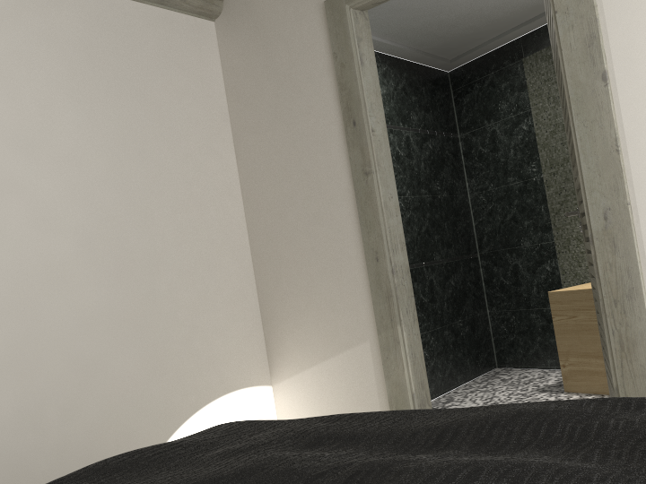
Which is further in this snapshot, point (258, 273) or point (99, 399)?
point (258, 273)

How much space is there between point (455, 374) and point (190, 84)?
3.30 m

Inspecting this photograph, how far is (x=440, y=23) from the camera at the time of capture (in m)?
5.80

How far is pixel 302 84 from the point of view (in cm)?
431

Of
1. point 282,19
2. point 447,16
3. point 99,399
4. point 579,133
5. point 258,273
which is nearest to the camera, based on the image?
point 579,133

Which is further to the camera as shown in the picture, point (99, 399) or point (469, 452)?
point (99, 399)

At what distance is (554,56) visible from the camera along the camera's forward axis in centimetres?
411

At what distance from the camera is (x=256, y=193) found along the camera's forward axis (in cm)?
467

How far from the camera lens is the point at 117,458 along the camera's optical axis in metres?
1.75

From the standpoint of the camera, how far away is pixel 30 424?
3.54 m

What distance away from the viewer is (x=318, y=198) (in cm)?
429

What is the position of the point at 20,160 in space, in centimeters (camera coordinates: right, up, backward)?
(-129, 35, -369)

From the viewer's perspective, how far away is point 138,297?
4068mm

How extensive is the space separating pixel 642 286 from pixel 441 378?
3458mm

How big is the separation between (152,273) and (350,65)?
1.45 metres

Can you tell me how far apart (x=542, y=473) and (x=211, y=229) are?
3.61m

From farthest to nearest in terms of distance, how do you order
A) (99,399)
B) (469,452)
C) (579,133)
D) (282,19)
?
(282,19) → (99,399) → (579,133) → (469,452)

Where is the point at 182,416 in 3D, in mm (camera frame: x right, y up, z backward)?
(-696, -883, -4167)

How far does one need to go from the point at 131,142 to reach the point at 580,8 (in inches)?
91.4

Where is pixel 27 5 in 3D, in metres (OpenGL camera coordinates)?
(-1.32, 1.07, -3.84)

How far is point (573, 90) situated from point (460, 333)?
3814 millimetres

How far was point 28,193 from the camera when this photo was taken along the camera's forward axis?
3.70 metres

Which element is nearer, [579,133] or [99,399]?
[579,133]
